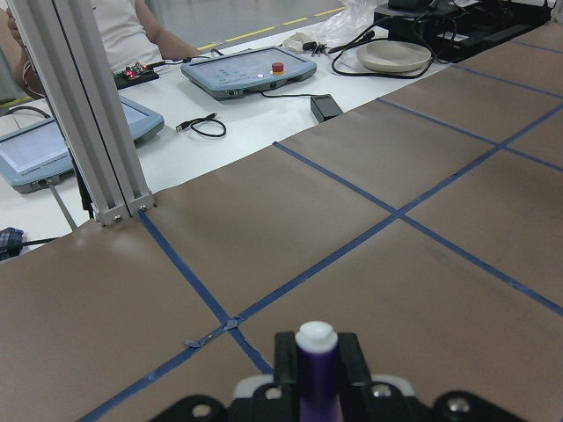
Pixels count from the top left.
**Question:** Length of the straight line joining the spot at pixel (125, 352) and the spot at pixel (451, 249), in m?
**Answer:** That's roughly 0.347 meters.

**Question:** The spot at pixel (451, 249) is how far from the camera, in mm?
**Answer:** I'd estimate 447 millimeters.

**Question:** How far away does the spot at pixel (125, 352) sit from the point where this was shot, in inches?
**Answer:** The depth is 14.4 inches.

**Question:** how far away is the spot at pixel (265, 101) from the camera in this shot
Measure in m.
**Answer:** The camera is 0.923 meters from the spot at pixel (265, 101).

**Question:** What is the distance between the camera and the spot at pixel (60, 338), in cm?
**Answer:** 38.2 centimeters or so.

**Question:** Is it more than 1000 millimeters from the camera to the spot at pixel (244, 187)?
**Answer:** nope

